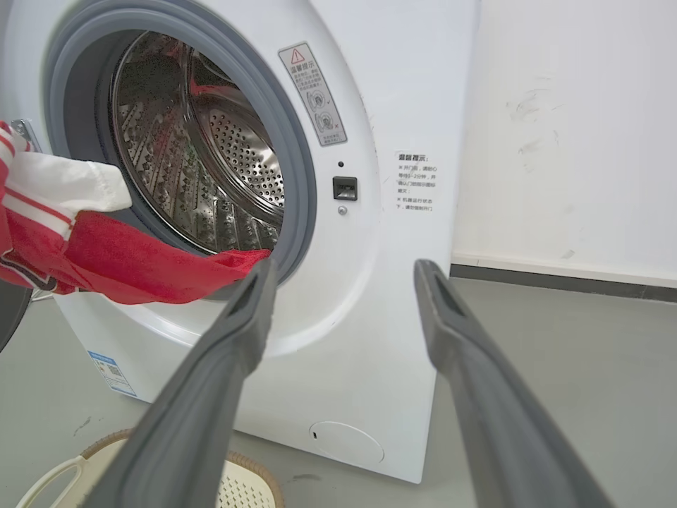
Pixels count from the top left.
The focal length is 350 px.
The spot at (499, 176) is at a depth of 82cm.
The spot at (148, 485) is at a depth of 5cm.
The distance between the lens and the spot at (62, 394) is 73cm.
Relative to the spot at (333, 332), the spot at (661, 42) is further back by 20cm.
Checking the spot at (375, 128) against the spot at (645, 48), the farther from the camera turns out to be the spot at (645, 48).
